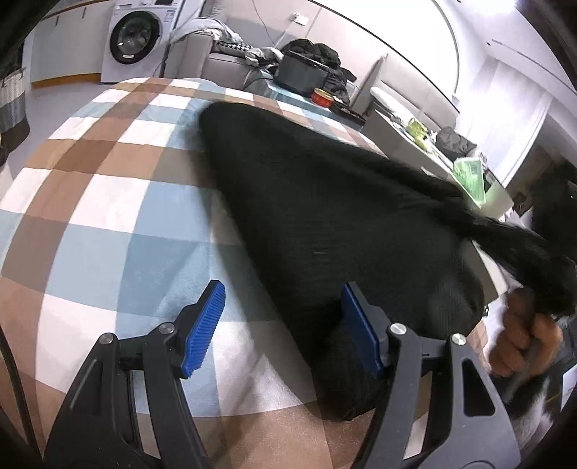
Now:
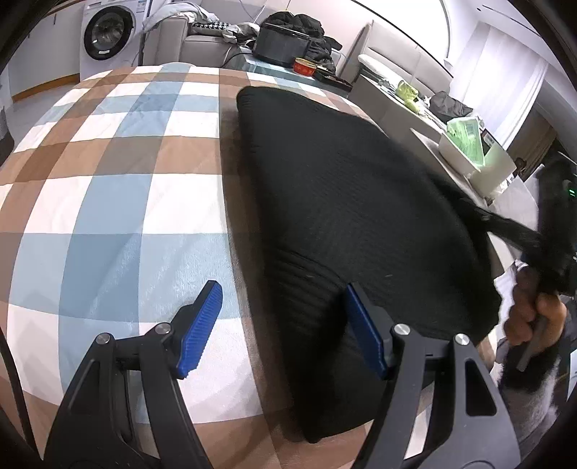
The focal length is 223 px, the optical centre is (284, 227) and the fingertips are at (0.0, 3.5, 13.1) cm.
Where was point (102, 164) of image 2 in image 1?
[159, 171]
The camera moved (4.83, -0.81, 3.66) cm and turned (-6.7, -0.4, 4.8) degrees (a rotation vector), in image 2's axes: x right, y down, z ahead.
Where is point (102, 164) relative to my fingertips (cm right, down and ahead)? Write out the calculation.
In image 1: (159, 171)
Lens distortion: too large to triangulate
Depth by eye ≈ 16.8 cm
Right of the camera ≈ -19.1 cm
Down from the camera ≈ -6.6 cm
Offset = (right, down, depth) − fingertips = (-19.1, -6.6, 16.8) − (0.0, 3.5, 13.1) = (-19.1, -10.1, 3.7) cm
Would the fingertips close on that exact spot? no
